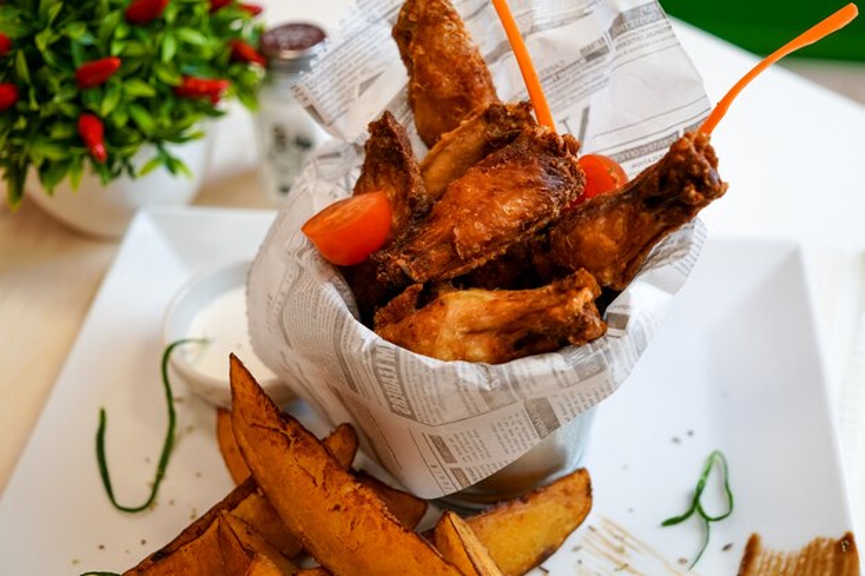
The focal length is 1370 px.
The depth of the white ceramic planter @ column 122, row 192 is 26 inches.
The image puts the small bowl of sauce @ column 216, row 333 at a depth of 23 inches.
Lengthwise, the glass spice shaker @ column 283, row 108 comes in at around 3 inches.
The distance of the glass spice shaker @ column 283, row 108 from the white ceramic planter @ column 122, row 192 is about 3 inches.
